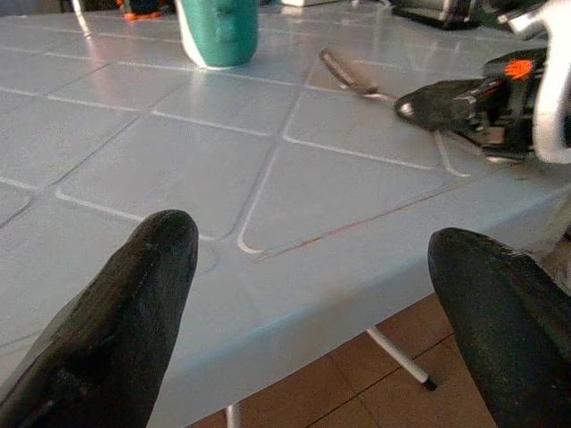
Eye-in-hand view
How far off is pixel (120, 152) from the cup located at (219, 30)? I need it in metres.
About 0.175 metres apart.
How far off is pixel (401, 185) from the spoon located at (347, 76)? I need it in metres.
About 0.166 metres apart.
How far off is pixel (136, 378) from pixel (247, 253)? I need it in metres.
About 0.093 metres apart.
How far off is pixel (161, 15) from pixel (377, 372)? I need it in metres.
About 0.900 metres apart.
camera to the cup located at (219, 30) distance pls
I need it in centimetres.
Maybe 33.4 centimetres.
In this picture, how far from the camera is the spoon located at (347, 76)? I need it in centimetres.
About 32.6 centimetres.
